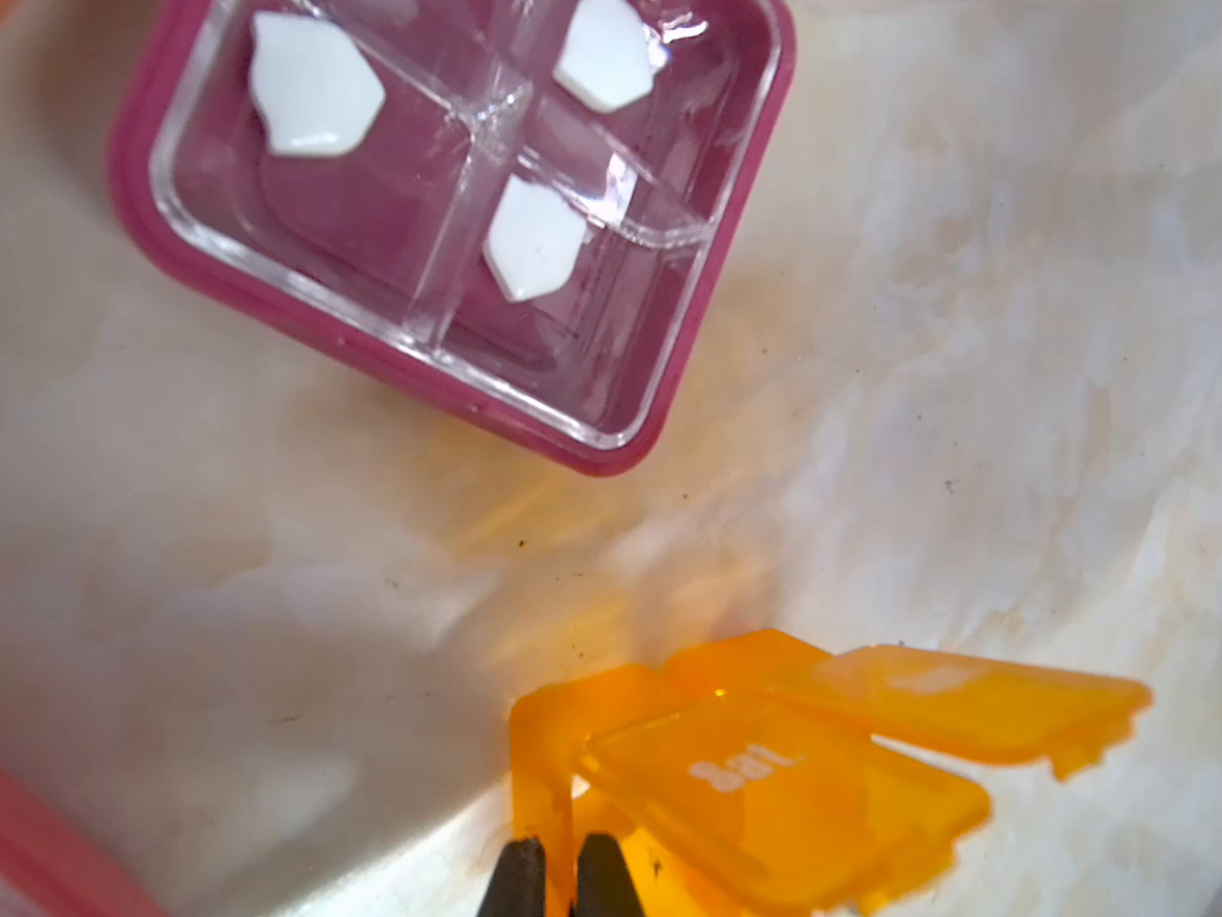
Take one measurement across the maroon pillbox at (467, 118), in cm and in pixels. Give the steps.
Physical span ≈ 7.2 cm
Edges: (166, 2), (736, 222)
Span in pixels = √((736 − 166)² + (222 − 2)²) = 611 px
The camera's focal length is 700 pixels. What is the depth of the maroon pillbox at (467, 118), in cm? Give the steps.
Distance = focal length × physical span ÷ span in pixels = 700 × 7.2 ÷ 611 = 8.2 cm
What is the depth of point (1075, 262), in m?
0.17
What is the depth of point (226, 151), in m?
0.07
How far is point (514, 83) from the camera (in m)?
0.09
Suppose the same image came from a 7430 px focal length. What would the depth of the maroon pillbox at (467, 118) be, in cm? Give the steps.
Distance = focal length × physical span ÷ span in pixels = 7430 × 7.2 ÷ 611 = 87.6 cm
